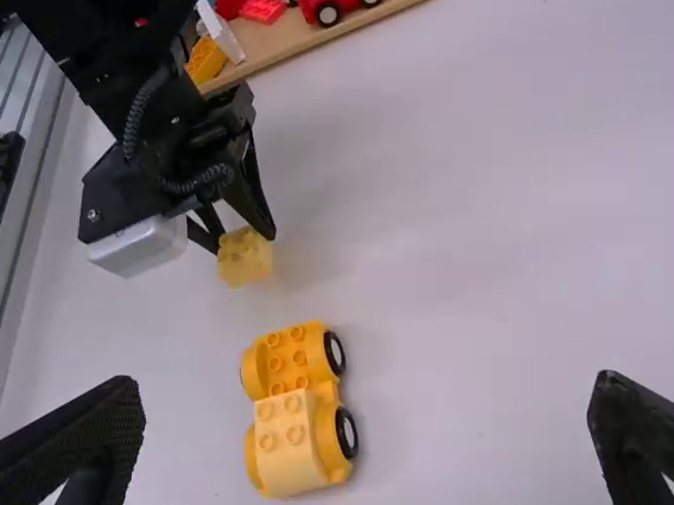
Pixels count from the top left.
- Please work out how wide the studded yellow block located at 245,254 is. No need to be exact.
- Roughly 4 cm.
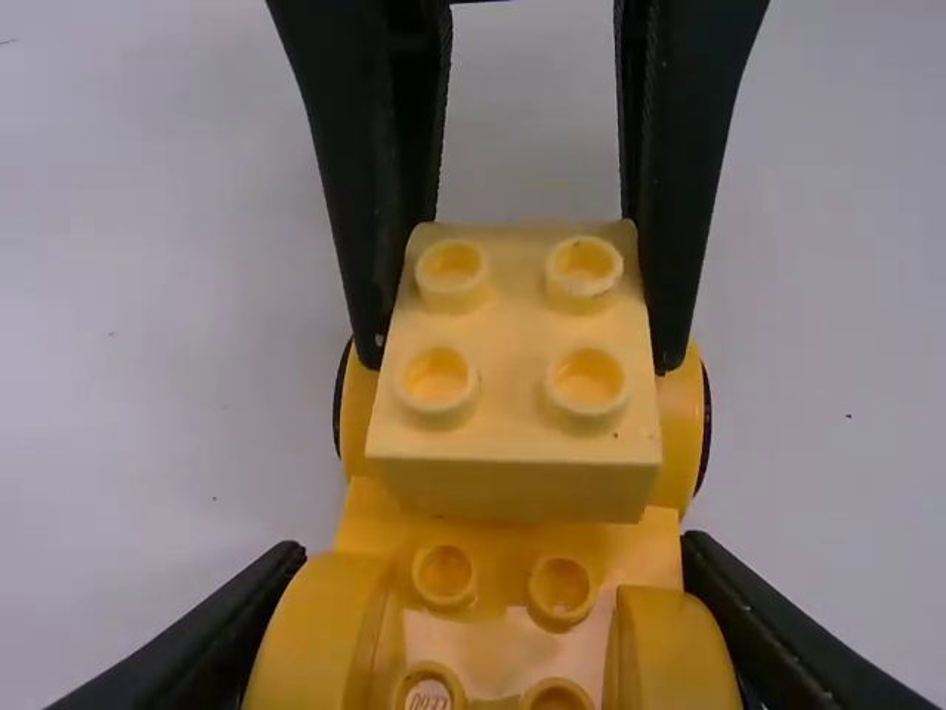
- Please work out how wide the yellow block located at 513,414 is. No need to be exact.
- Roughly 3 cm.
